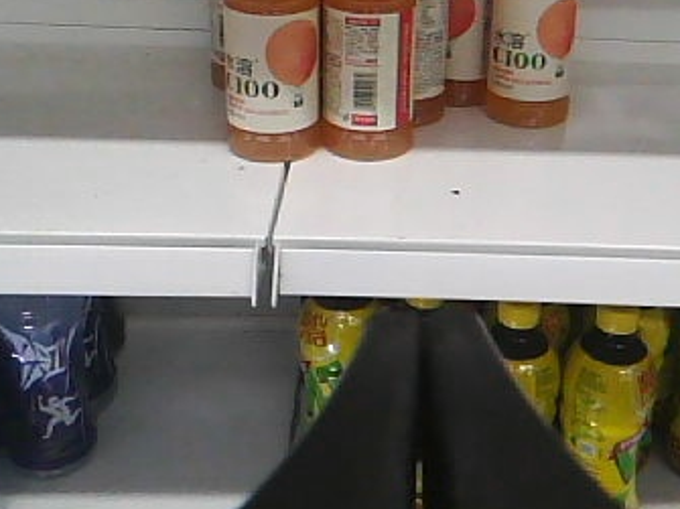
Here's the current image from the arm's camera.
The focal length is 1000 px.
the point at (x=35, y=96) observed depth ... 77.8 centimeters.
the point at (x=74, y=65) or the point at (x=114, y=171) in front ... The point at (x=114, y=171).
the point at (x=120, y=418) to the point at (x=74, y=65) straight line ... 31.0 centimeters.
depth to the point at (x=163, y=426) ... 90.9 centimeters.
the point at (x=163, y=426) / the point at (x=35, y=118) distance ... 30.6 centimeters.
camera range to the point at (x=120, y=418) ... 91.9 centimeters.
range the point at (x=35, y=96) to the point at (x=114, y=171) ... 15.2 centimeters.
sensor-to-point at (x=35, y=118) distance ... 74.1 centimeters.
